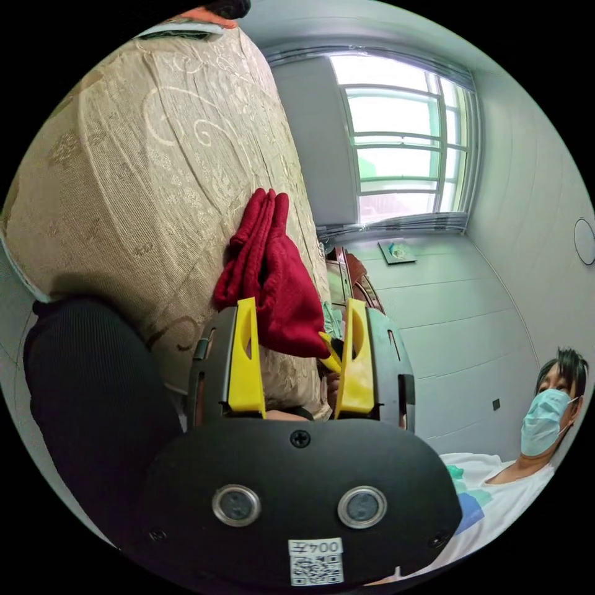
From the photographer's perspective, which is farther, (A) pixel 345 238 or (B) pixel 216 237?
(A) pixel 345 238

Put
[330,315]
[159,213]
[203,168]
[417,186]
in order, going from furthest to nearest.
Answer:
[417,186] → [330,315] → [203,168] → [159,213]

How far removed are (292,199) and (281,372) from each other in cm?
81.2

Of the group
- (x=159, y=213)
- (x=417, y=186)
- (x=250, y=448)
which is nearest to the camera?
(x=250, y=448)

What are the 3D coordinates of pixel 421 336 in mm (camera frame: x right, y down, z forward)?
(1301, 352, 1586)

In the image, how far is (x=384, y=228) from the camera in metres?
2.52

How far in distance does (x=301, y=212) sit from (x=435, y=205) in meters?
2.78

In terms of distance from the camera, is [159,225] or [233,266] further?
[233,266]

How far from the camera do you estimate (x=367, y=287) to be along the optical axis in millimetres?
2084

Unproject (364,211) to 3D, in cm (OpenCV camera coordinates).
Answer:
(103.7, -147.8, 250.0)

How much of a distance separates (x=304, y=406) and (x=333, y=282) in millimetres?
1505

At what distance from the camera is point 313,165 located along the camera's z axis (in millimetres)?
1821

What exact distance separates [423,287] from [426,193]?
5.477ft

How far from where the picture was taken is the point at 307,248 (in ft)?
3.63

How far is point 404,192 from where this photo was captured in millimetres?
2125

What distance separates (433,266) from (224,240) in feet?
9.05

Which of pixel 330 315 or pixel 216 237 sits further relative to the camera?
pixel 330 315

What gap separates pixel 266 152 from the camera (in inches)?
18.86

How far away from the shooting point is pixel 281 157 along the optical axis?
0.70 meters

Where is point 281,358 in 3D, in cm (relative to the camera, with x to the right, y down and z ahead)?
(-4.8, 14.5, 44.4)

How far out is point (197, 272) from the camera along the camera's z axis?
0.19 metres

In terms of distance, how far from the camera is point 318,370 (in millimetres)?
1017

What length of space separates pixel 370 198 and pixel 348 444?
9.846ft
